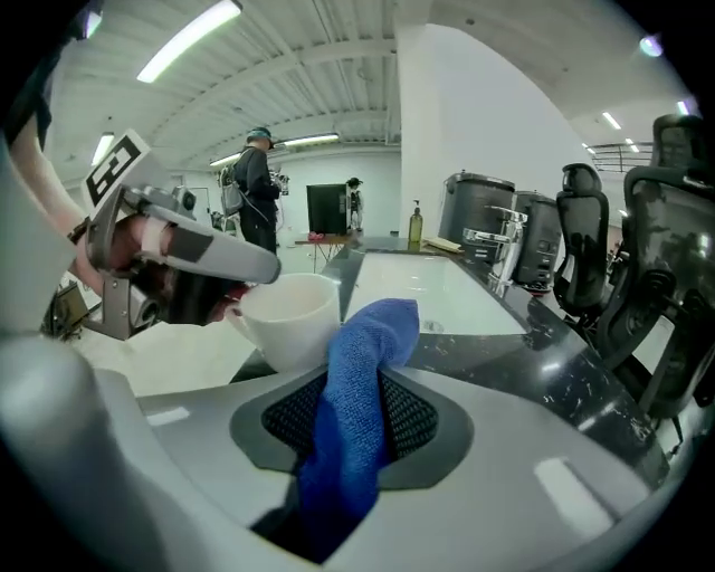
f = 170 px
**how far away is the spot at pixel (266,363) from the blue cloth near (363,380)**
0.128 metres.

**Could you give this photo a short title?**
Mug and Blue Cloth at the Counter

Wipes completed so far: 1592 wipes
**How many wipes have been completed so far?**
1592 wipes

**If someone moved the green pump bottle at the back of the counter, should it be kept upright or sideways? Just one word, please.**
Upright

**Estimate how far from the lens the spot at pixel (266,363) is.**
0.159 metres.

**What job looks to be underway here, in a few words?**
Wiping a mug with a cloth

